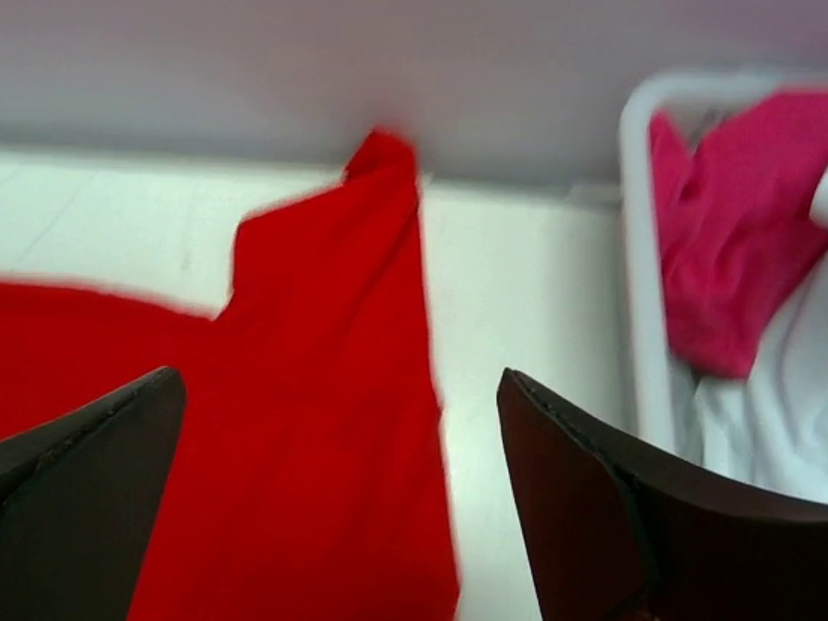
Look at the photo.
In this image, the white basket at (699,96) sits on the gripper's right.
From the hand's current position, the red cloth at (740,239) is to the right.
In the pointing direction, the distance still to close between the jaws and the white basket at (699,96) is 19.6 cm.
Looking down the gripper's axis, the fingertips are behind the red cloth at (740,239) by 12.2 cm.
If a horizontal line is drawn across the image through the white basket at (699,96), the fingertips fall below it.
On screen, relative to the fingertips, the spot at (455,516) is lower.
